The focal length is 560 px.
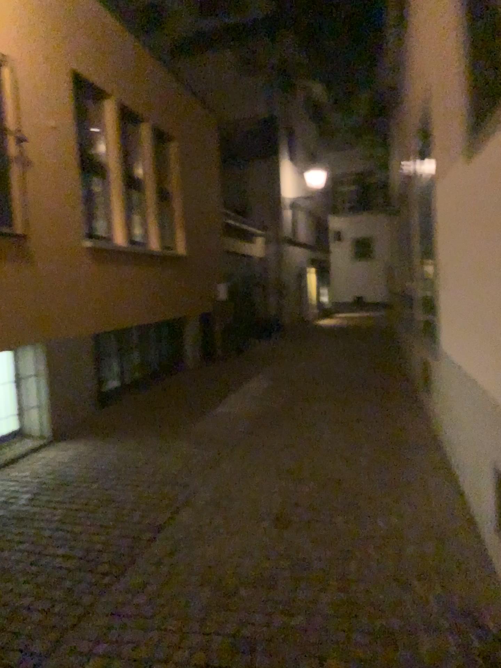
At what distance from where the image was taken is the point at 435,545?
3.13 meters

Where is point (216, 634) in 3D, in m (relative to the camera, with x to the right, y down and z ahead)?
(-0.15, 1.37, 2.50)

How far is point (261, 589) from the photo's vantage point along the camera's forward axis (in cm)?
282

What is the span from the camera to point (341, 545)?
3219 mm

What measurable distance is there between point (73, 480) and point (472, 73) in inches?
158

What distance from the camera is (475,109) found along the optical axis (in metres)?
3.14

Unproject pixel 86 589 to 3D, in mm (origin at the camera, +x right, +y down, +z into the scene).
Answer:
(-858, 1383, 2955)

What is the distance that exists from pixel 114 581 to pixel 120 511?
941mm

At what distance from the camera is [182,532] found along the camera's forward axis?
3572mm

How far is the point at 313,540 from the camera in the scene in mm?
3318

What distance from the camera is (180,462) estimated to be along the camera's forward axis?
16.3 feet

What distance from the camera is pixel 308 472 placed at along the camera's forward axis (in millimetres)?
4504

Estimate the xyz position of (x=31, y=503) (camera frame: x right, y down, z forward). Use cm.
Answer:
(-158, 128, 408)

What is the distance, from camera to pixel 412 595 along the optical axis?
265 centimetres
